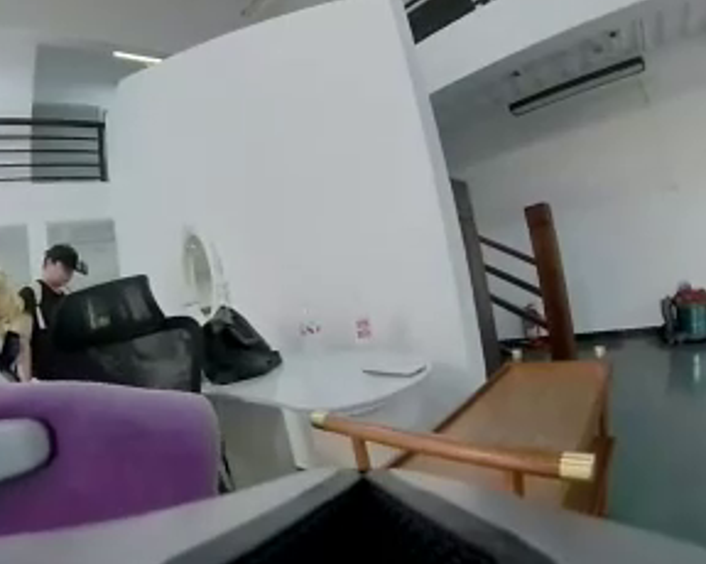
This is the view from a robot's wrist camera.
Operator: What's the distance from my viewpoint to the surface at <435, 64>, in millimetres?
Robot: Approximately 2440 millimetres.
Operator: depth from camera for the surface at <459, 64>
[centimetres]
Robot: Close to 232.0 centimetres.
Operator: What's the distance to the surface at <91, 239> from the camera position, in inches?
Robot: Depth: 132.9 inches.
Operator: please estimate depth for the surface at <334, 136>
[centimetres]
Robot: 132.3 centimetres.
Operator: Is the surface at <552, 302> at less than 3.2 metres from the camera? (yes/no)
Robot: yes
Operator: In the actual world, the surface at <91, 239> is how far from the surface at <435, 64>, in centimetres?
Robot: Approximately 359.6 centimetres.
